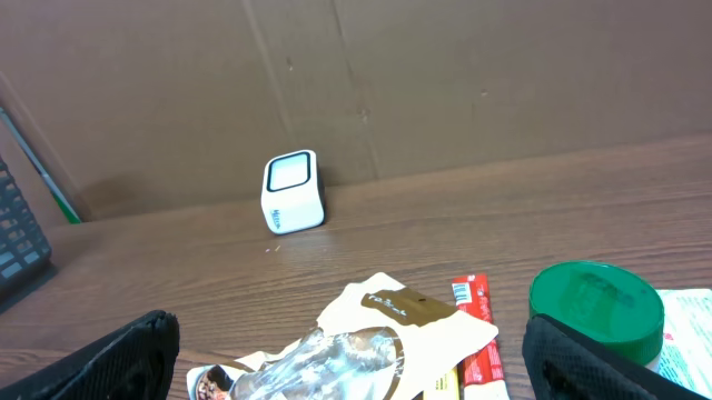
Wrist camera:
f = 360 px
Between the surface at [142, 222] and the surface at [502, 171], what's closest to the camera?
surface at [502, 171]
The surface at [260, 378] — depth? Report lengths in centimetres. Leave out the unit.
28.7
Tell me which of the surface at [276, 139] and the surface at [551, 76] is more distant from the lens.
surface at [276, 139]
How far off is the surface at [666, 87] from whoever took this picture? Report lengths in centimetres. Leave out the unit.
47.5
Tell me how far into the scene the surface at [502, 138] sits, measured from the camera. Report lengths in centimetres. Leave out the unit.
56.2
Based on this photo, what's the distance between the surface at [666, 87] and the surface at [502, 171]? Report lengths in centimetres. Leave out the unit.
23.0
